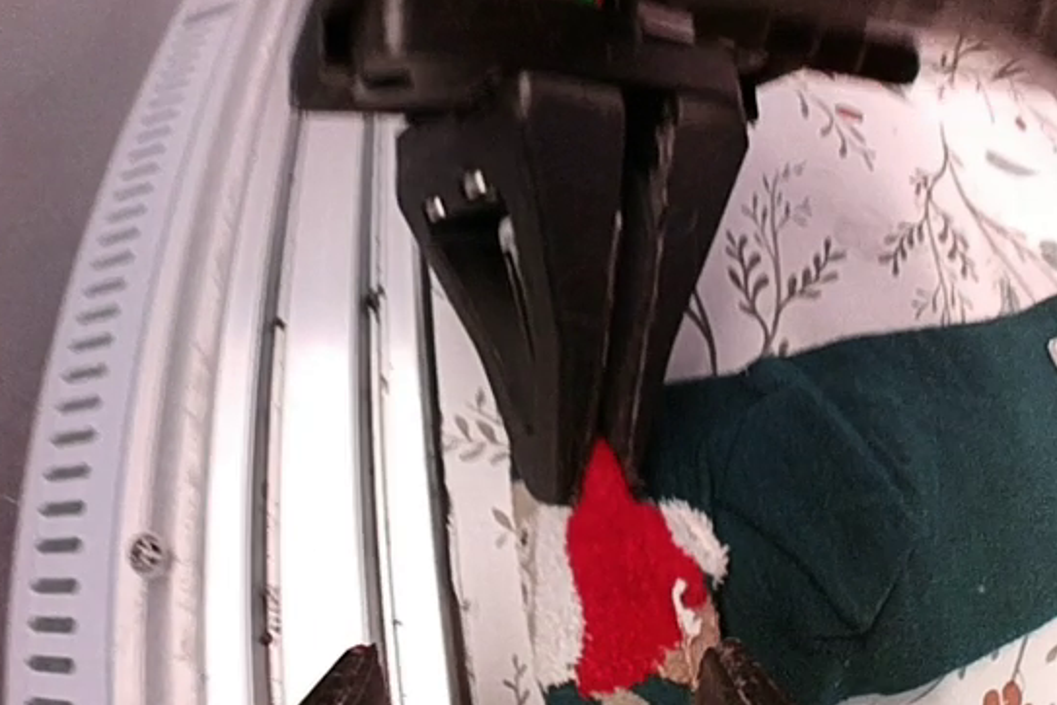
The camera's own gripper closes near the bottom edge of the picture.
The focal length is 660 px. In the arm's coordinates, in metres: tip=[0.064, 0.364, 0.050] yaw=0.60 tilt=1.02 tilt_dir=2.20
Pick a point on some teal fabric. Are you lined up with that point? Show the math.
Teal fabric: pixel (910, 493)
Spot straight below the gripper: (548, 679)
Offset right in the image ≈ 0.083 m
Offset up in the image ≈ 0.033 m
Image right, in the arm's axes = (cos(yaw), sin(yaw)) = (cos(0.60), sin(0.60)) = (0.825, 0.565)
Image up, in the arm's axes = (-sin(yaw), cos(yaw)) = (-0.565, 0.825)
Move = offset right × image right + offset up × image up = 0.083 × (0.825, 0.565) + 0.033 × (-0.565, 0.825) = (0.050, 0.074) m
New position = tip + move = (0.064, 0.364) + (0.050, 0.074) = (0.114, 0.438) m
Distance to move = √(0.050² + 0.074²) = 0.089 m
Lined up (within 0.02 m)? 0.089 ≥ 0.02, so no
